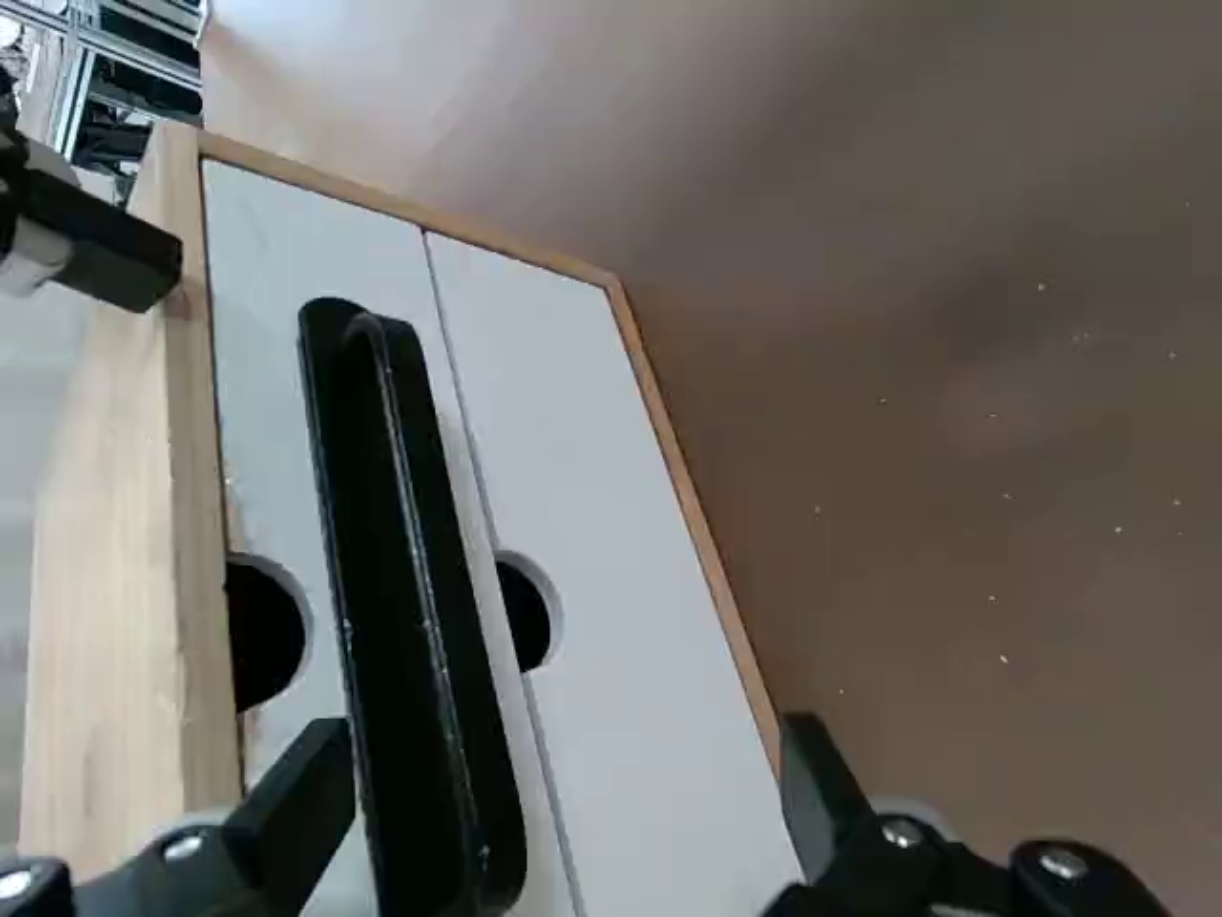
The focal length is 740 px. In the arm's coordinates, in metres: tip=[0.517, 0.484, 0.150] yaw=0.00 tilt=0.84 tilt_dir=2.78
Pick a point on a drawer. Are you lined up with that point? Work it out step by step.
Drawer: at (554, 612)
Where the gripper would land, going straight down: (901, 658)
Offset right in the picture ≈ -0.075 m
Offset up in the picture ≈ 0.018 m
Picture right, in the arm's axes = (cos(yaw), sin(yaw)) = (cos(0.00), sin(0.00)) = (1.000, 0.000)
Picture up, in the arm's axes = (-sin(yaw), cos(yaw)) = (0.000, 1.000)
Move = offset right * picture right + offset up * picture up = -0.075 * (1.000, 0.000) + 0.018 * (0.000, 1.000) = (-0.075, 0.018) m
Target = tip + move = (0.517, 0.484) + (-0.075, 0.018) = (0.442, 0.502) m
Length of the move = sqrt((-0.075)^2 + 0.018^2) = 0.077 m
Lined up (within 0.02 m)? 0.077 >= 0.02, so no
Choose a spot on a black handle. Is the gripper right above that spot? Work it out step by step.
Black handle: at (401, 631)
Where the gripper would land, going straight down: (901, 658)
Offset right in the picture ≈ -0.057 m
Offset up in the picture ≈ 0.016 m
Picture right, in the arm's axes = (cos(yaw), sin(yaw)) = (cos(0.00), sin(0.00)) = (1.000, 0.000)
Picture up, in the arm's axes = (-sin(yaw), cos(yaw)) = (0.000, 1.000)
Move = offset right * picture right + offset up * picture up = -0.057 * (1.000, 0.000) + 0.016 * (0.000, 1.000) = (-0.057, 0.016) m
Target = tip + move = (0.517, 0.484) + (-0.057, 0.016) = (0.460, 0.500) m
Length of the move = sqrt((-0.057)^2 + 0.016^2) = 0.059 m
Lined up (within 0.02 m)? 0.059 >= 0.02, so no
